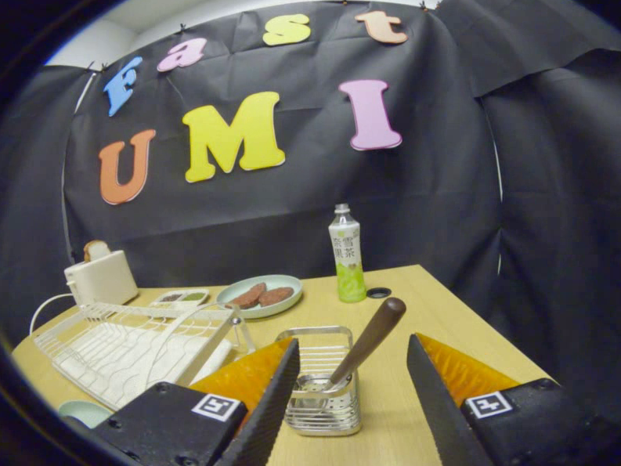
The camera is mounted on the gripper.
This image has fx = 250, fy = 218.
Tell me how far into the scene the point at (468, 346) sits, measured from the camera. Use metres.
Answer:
The camera sees the point at (468, 346) at a depth of 0.24 metres.
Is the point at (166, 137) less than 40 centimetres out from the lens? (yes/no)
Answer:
no
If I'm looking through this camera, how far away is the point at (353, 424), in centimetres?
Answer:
The z-distance from the camera to the point at (353, 424) is 16 centimetres.
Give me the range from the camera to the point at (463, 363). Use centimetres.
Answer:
From the viewpoint of this photo, the point at (463, 363) is 9 centimetres away.
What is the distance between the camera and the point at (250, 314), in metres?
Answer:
The depth of the point at (250, 314) is 0.45 metres.
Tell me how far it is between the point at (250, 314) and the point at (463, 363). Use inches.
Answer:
The segment joining the point at (250, 314) and the point at (463, 363) has a length of 16 inches.
